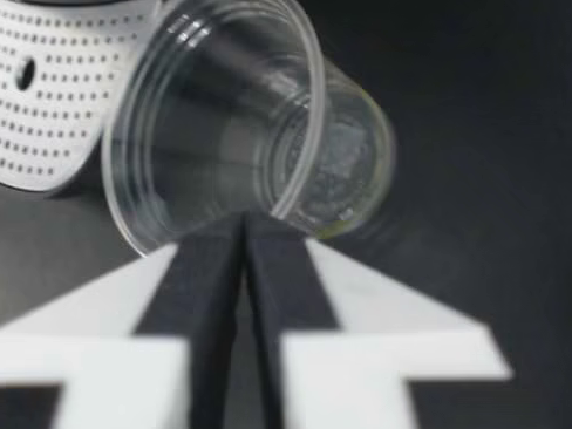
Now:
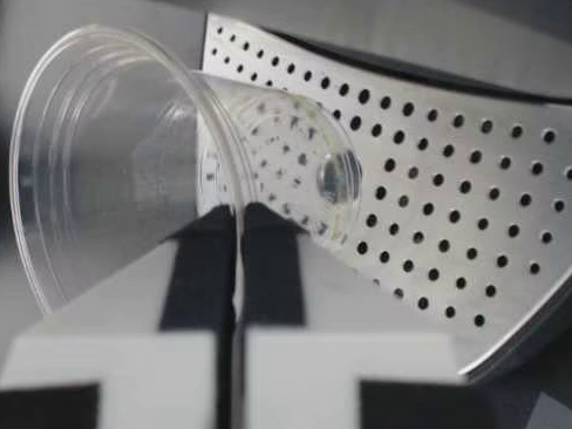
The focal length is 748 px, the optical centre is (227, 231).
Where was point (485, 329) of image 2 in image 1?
[86, 138]
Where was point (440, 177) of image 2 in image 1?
[71, 59]
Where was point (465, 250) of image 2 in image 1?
[78, 95]
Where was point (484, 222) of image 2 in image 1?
[88, 78]
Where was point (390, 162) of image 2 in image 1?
[50, 58]
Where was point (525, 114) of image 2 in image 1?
[103, 10]
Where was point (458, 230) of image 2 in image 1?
[75, 85]
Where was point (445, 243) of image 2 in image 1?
[72, 96]
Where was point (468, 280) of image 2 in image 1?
[79, 113]
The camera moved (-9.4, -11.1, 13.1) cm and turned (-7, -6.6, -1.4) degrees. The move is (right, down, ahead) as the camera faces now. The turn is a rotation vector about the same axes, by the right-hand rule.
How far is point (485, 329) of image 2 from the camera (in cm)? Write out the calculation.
Same point in image 1: (86, 138)
Lens distortion: small
Corrected for the turn = (86, 138) rotated by (7, 6.6, 1.4) degrees = (175, 43)
Parallax in x = 175 − 485 = -310 px
Pixels from centre = 175 − 227 = -52 px
Depth = (focal length × move right − pixels from centre × move ahead) ÷ parallax = (748 × (-9.4) − (-52) × 13.1) ÷ (-310) = (-7031.2 − (-681.2)) ÷ (-310) = -6350 ÷ (-310) = 20.5 cm
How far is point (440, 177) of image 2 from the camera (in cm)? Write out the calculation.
Same point in image 1: (71, 59)
Lens distortion: small
Corrected for the turn = (71, 59) rotated by (7, 6.6, 1.4) degrees = (161, -40)
Parallax in x = 161 − 440 = -279 px
Pixels from centre = 161 − 227 = -66 px
Depth = (focal length × move right − pixels from centre × move ahead) ÷ parallax = (748 × (-9.4) − (-66) × 13.1) ÷ (-279) = (-7031.2 − (-864.6)) ÷ (-279) = -6166.6 ÷ (-279) = 22.1 cm
